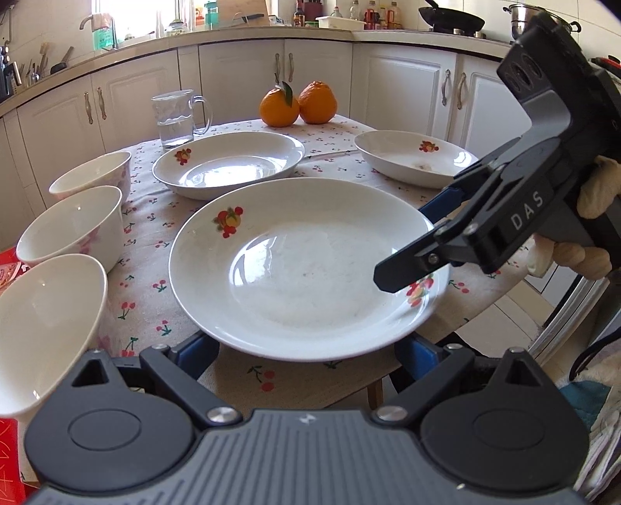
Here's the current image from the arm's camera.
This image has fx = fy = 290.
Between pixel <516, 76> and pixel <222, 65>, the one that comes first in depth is pixel <516, 76>.
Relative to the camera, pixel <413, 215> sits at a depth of 8 in.
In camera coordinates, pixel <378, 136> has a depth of 16 in.
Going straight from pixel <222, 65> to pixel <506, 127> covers 44 in.
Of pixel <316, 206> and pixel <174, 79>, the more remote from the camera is pixel <174, 79>.
